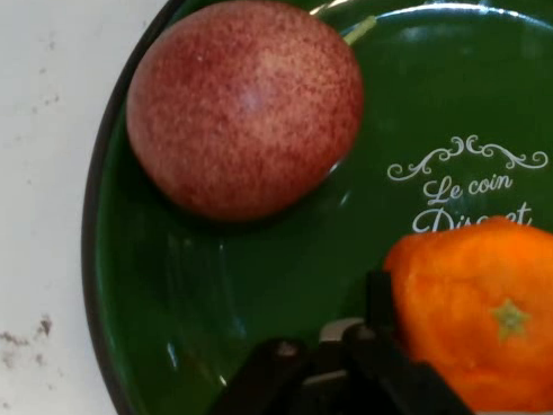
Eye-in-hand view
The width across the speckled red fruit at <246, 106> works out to 2.5 inches.
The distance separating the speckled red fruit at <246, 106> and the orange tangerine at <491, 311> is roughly 3.1 inches.
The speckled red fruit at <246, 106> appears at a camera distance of 6.8 inches.
